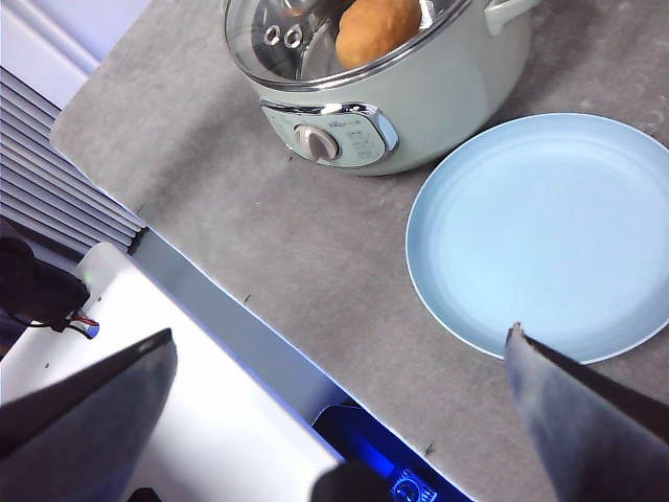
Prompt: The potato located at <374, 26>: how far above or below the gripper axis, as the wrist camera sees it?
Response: 102 mm up in the wrist view.

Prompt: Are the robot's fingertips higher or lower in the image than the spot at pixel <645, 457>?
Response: The robot's fingertips are higher in the image.

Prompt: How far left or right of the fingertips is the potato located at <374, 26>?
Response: Roughly 27 mm to the right.

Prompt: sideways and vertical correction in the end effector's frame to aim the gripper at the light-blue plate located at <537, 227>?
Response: You'd move 151 mm to the right and 43 mm down.

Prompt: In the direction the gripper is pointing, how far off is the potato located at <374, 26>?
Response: Looks like 313 mm.

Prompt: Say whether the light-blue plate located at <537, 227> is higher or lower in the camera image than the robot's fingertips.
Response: The light-blue plate located at <537, 227> is higher in the camera image.

